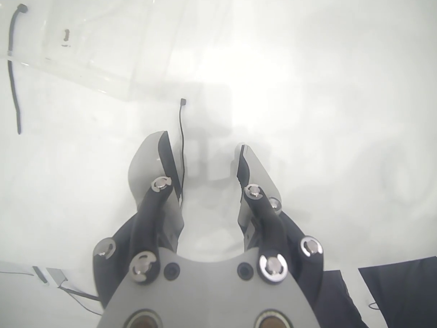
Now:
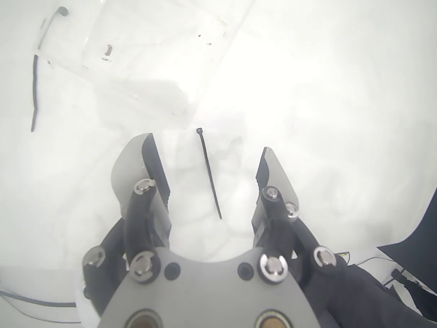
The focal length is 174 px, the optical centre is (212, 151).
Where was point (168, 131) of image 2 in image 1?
[143, 114]
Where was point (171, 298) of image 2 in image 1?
on the gripper
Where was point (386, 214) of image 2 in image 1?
out of view
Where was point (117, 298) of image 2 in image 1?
on the gripper
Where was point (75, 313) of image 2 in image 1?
hidden
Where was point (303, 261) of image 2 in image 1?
on the gripper
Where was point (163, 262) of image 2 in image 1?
on the gripper
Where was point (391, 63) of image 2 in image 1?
out of view
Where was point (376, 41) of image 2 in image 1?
out of view
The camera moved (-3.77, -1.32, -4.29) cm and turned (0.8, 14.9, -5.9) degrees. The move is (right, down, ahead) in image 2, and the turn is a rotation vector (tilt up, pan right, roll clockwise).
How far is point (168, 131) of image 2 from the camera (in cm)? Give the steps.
In image 1: (143, 114)
Lens distortion: small
With the camera's turn undone = (143, 114) rotated by (-0.8, -14.9, 5.9) degrees = (89, 101)
Disparity in x = 89 − 168 = -79 px
Pixels from centre = 89 − 212 = -123 px
Depth = (focal length × move right − pixels from centre × move ahead) ÷ disparity = (174 × (-3.77) − (-123) × (-4.29)) ÷ (-79) = (-655.98 − 527.67) ÷ (-79) = -1183.65 ÷ (-79) = 15.0 cm
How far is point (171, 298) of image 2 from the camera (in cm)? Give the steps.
In image 1: it moves with the camera, so can't triangulate
Depth by eye ≈ 5.1 cm
